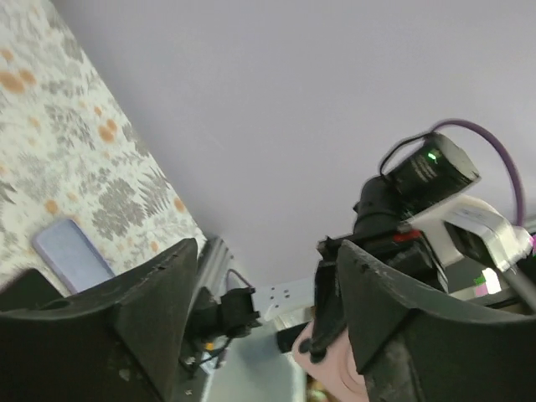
Could you work out how far sideways the hand needs to shift to line up with the pink case @ 336,373? I need it in m. Number only. Use signs: + is right. 0.052
Could you work out how far sideways the hand needs to shift to line up with the dark phone @ 30,291? I need it in m. Number only. Use signs: + is right. -0.295
